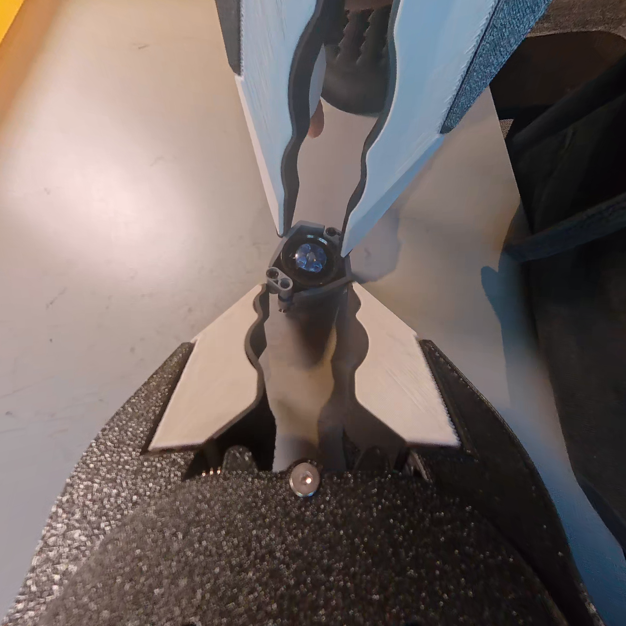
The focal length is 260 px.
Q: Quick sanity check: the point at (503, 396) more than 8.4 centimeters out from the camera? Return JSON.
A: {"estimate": true}
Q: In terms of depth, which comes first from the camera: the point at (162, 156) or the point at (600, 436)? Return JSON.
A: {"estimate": "point at (600, 436)"}
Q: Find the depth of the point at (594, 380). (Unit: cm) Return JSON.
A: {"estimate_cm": 10.8}
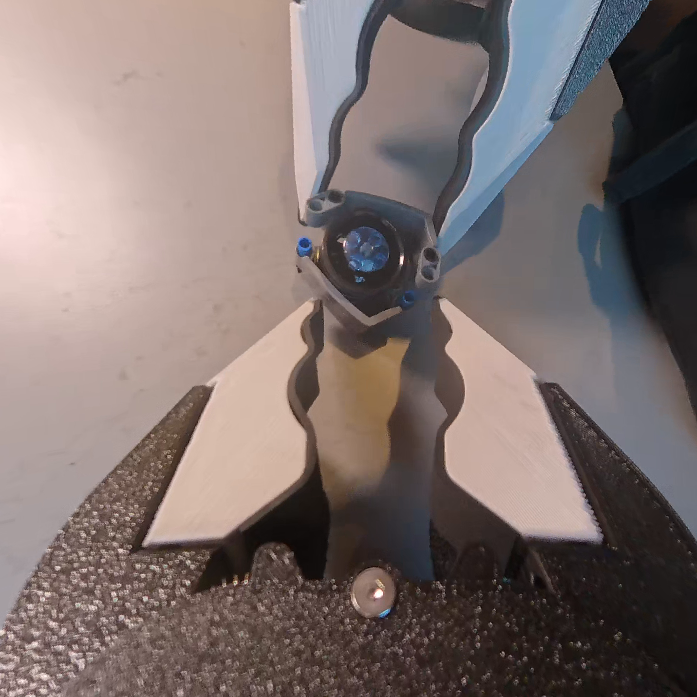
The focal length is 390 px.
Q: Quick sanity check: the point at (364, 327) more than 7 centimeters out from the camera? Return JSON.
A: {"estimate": true}
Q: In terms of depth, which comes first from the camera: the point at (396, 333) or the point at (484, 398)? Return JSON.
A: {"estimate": "point at (484, 398)"}
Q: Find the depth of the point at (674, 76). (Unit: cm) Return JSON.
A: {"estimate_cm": 16.9}
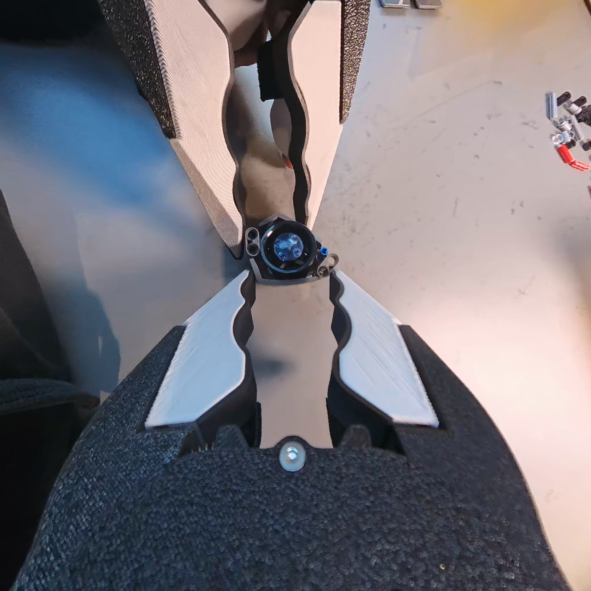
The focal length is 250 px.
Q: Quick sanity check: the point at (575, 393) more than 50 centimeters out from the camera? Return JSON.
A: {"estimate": false}
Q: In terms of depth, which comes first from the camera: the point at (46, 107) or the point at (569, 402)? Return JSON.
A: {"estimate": "point at (46, 107)"}
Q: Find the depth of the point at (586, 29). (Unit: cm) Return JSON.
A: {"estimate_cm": 24.3}
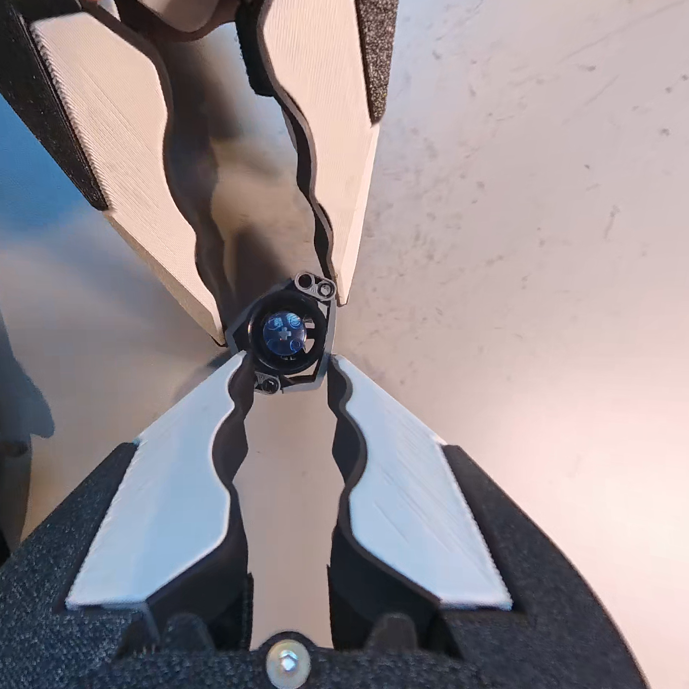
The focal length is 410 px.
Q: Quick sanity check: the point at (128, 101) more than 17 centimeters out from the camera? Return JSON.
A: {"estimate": false}
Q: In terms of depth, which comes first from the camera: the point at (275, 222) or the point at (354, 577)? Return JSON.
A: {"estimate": "point at (354, 577)"}
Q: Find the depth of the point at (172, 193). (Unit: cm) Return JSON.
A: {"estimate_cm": 12.3}
